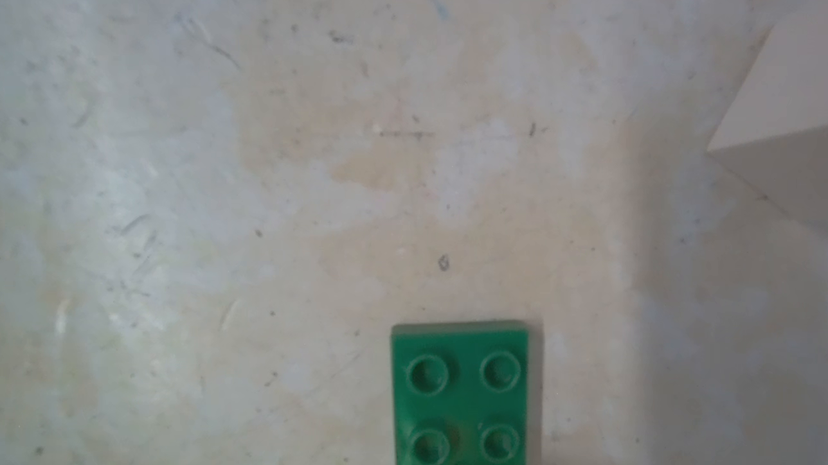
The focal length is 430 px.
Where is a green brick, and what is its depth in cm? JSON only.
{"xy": [459, 365], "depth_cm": 9.4}
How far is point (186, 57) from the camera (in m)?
0.087
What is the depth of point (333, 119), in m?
0.092
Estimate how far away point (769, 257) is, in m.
0.111
